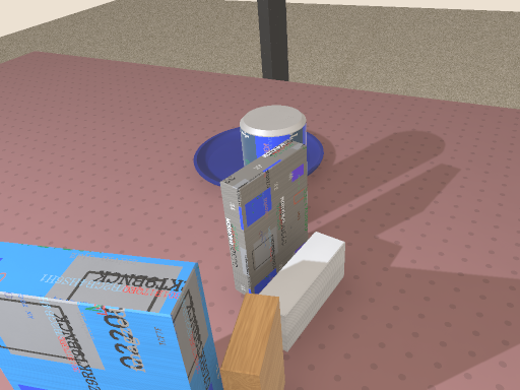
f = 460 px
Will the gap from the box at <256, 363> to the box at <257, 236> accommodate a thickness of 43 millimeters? yes
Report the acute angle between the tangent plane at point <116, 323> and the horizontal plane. about 90°
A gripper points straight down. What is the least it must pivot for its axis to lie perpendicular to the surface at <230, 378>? about 90°
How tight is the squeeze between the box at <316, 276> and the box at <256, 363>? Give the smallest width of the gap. about 27 millimeters
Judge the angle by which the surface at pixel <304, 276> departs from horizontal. about 0°
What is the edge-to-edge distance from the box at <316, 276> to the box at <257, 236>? about 20 millimeters
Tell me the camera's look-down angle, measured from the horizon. about 34°
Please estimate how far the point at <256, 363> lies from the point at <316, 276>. about 134 millimeters
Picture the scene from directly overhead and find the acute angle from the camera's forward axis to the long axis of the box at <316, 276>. about 38°
